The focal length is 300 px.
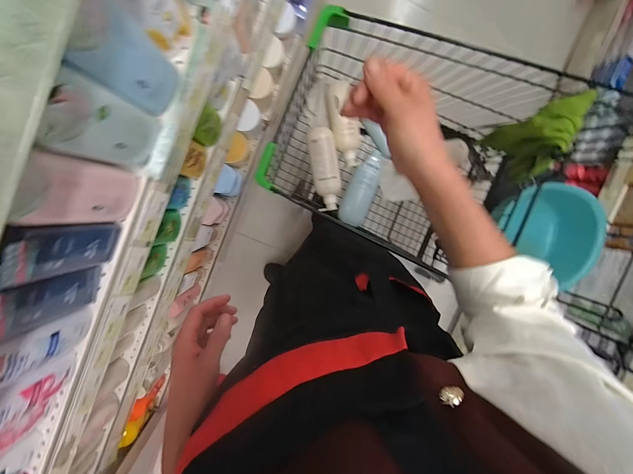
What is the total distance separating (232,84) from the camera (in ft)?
2.440

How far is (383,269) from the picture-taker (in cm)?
44.8

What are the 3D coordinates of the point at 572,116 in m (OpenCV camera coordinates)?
(0.401, -0.189, 0.464)

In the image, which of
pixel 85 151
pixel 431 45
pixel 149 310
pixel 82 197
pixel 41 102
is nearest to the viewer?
pixel 41 102

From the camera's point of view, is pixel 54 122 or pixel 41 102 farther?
pixel 54 122

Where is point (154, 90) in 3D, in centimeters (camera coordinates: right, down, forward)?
(-23.4, -21.3, 42.8)

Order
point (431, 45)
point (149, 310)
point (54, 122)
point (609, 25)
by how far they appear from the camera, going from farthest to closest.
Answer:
point (609, 25)
point (149, 310)
point (431, 45)
point (54, 122)

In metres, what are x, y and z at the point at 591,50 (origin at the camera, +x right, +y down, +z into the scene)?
(1.093, -0.741, 1.177)

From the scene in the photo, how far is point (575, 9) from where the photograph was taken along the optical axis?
1.246m

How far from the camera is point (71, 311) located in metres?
0.450

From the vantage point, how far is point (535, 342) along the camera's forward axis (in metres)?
0.237

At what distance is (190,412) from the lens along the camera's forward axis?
0.988 ft

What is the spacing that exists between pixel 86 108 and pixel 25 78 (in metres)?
0.097

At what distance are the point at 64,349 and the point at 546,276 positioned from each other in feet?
2.197

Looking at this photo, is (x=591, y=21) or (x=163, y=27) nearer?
(x=163, y=27)

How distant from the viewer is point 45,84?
229 millimetres

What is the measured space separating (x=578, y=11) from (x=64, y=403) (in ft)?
6.887

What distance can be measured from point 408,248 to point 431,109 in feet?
2.249

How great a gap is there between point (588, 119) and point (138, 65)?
1.516 m

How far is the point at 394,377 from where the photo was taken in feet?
0.635

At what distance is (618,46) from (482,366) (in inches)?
60.87

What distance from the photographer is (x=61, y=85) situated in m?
0.274

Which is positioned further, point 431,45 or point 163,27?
point 431,45
